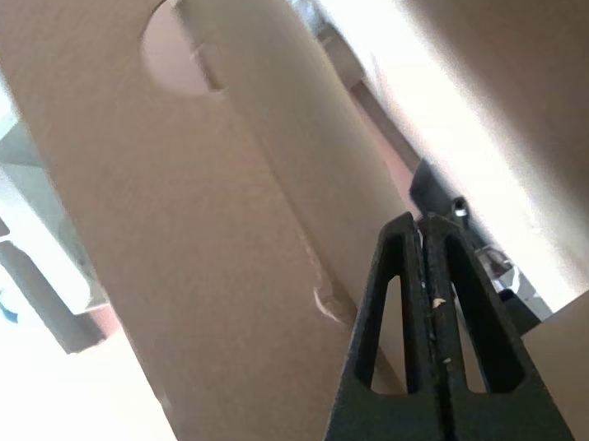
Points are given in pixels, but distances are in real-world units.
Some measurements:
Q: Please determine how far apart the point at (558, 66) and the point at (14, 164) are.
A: Roughly 50.8 in in a straight line.
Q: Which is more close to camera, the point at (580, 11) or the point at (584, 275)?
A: The closer one is the point at (580, 11).
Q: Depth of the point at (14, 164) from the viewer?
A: The depth is 51.2 in.
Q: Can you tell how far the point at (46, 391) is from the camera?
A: Roughly 69.3 in from the viewpoint.
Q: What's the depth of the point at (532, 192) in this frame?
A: 18.3 in.
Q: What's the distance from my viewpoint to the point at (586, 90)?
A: Around 9.3 in.
